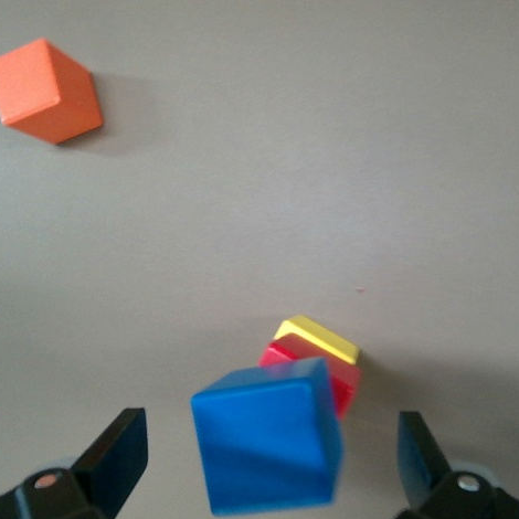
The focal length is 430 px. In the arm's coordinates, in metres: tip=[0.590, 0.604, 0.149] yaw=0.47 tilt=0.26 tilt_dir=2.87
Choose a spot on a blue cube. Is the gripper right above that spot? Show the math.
Blue cube: pixel (267, 448)
Going straight down, the gripper lands at: (277, 422)
Error right in the picture ≈ -0.004 m
Error up in the picture ≈ -0.010 m
Picture right, in the arm's axes = (cos(yaw), sin(yaw)) = (cos(0.47), sin(0.47)) = (0.892, 0.453)
Picture up, in the arm's axes = (-sin(yaw), cos(yaw)) = (-0.453, 0.892)
Move = error right × picture right + error up × picture up = -0.004 × (0.892, 0.453) + (-0.010) × (-0.453, 0.892) = (0.001, -0.011) m
New position = tip + move = (0.590, 0.604) + (0.001, -0.011) = (0.591, 0.593) m
Distance to move = √(0.001² + (-0.011)²) = 0.011 m
Lined up (within 0.02 m)? 0.011 < 0.02, so yes
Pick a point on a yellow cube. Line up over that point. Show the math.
Yellow cube: pixel (319, 337)
Going straight down, the gripper lands at: (277, 422)
Error right in the picture ≈ -0.002 m
Error up in the picture ≈ 0.020 m
Picture right, in the arm's axes = (cos(yaw), sin(yaw)) = (cos(0.47), sin(0.47)) = (0.892, 0.453)
Picture up, in the arm's axes = (-sin(yaw), cos(yaw)) = (-0.453, 0.892)
Move = error right × picture right + error up × picture up = -0.002 × (0.892, 0.453) + 0.020 × (-0.453, 0.892) = (-0.011, 0.017) m
New position = tip + move = (0.590, 0.604) + (-0.011, 0.017) = (0.579, 0.621) m
Distance to move = √((-0.011)² + 0.017²) = 0.02025 m
Already lined up (within 0.02 m)? 0.02025 ≥ 0.02, so no
